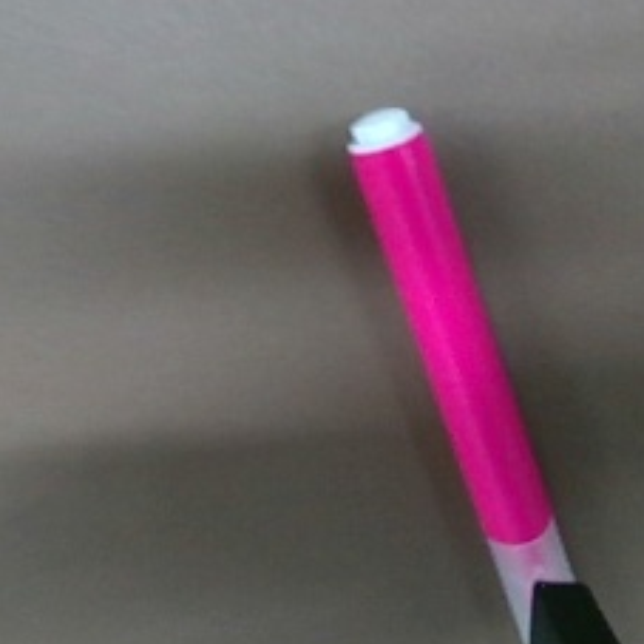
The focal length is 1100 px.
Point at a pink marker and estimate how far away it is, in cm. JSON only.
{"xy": [449, 350], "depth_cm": 22.9}
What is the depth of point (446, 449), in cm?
24.4
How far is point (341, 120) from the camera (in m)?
0.227
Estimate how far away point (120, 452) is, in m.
0.240
